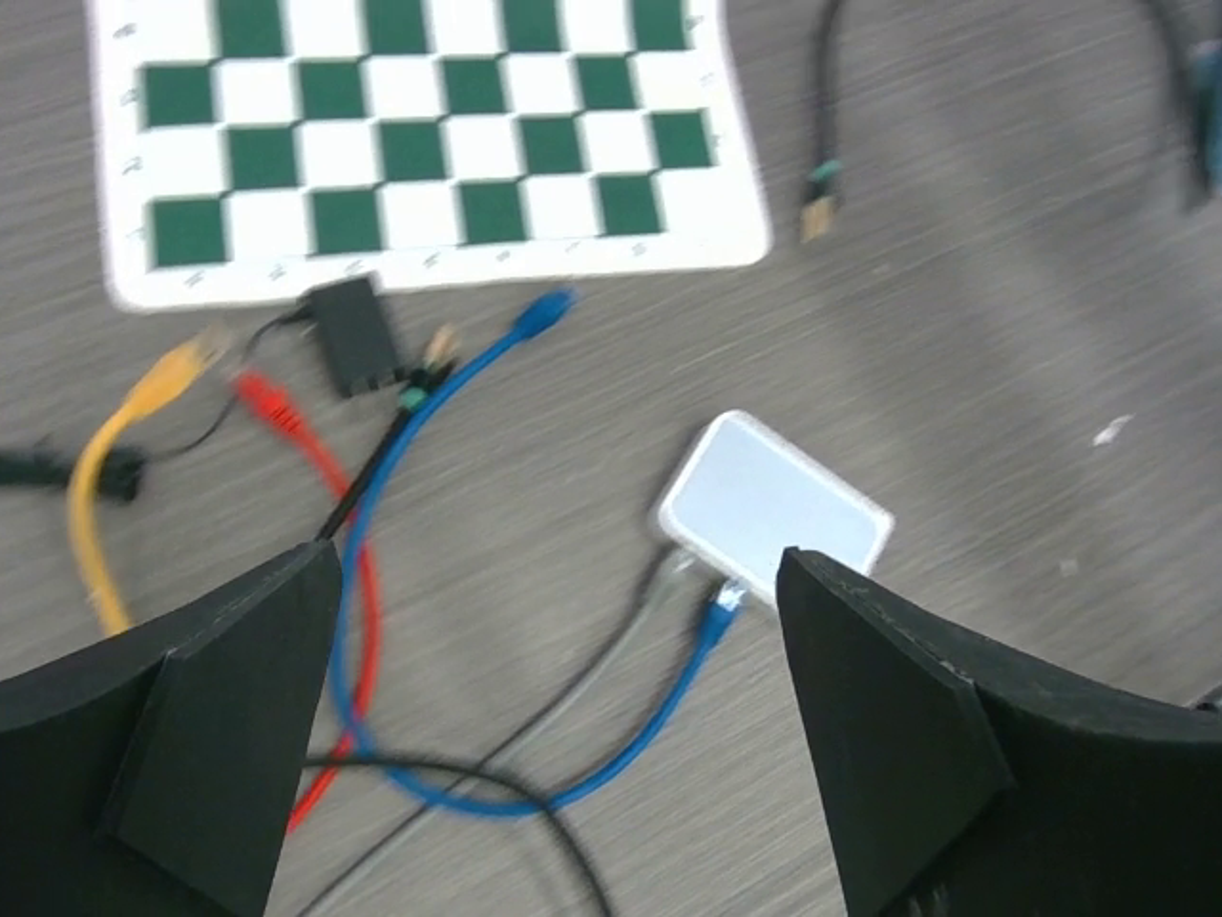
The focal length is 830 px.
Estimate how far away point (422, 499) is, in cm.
39.0
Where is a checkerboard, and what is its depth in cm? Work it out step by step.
Pixel: (426, 142)
Opposite edges: (97, 157), (741, 114)
Span in the image = √((741 - 97)² + (157 - 114)²) = 645 px
True span ≈ 33.7 cm
Distance = focal length · true span / span in the image = 830 · 33.7 / 645 = 43.4 cm
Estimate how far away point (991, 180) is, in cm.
49.7
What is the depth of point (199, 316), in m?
0.387
